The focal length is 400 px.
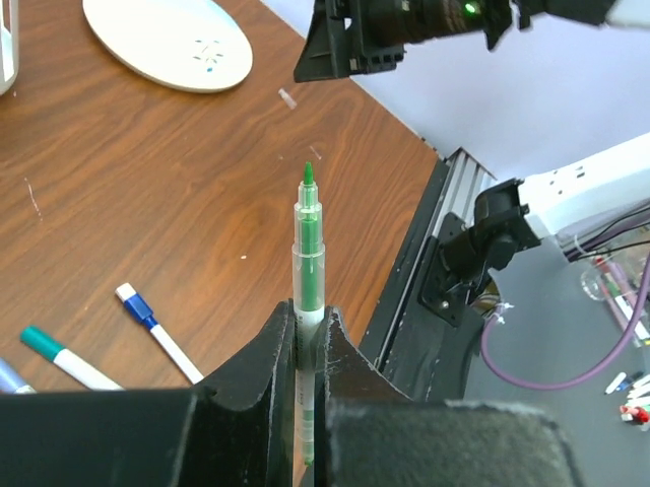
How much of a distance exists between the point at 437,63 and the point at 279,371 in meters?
0.72

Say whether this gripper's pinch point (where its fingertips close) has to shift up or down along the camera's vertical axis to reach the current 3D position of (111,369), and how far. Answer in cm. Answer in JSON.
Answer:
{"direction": "down", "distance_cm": 7.4}

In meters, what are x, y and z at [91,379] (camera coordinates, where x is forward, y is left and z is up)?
(0.298, 0.182, -0.101)

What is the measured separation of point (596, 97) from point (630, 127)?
7.6 centimetres

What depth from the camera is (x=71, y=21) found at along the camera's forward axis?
45.4 cm

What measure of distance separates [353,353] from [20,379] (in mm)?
301

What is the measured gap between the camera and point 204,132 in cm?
47.7

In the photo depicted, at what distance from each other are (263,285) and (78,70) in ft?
1.02

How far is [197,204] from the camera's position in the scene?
425mm

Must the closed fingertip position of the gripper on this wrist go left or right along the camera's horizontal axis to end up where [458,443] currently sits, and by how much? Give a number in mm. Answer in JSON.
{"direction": "right", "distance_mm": 18}

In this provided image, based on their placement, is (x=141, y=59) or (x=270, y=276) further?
(x=141, y=59)

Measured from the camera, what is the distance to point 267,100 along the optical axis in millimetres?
563

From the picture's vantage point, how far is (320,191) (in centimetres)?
53.1

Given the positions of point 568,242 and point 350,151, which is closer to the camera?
point 350,151

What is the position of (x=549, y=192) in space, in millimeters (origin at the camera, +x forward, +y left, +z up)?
(445, -247, 62)

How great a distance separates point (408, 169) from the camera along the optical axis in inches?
26.15

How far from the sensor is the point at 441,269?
560 millimetres

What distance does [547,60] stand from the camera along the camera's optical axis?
0.62m

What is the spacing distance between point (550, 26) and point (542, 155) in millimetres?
219

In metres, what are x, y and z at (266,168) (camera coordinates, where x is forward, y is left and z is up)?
(0.501, 0.082, 0.098)

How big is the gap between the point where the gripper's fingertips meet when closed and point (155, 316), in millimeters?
253

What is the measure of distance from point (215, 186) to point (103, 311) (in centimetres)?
18.2

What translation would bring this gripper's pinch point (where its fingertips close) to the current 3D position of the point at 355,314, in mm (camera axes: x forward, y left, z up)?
(317, -37, -54)

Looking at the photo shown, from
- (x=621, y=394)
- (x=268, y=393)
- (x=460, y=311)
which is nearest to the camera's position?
(x=268, y=393)

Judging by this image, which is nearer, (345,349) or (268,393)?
(268,393)

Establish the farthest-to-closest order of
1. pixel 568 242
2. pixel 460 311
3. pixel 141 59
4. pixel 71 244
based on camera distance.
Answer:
pixel 568 242 → pixel 460 311 → pixel 141 59 → pixel 71 244

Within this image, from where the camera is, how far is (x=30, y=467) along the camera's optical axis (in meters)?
0.03
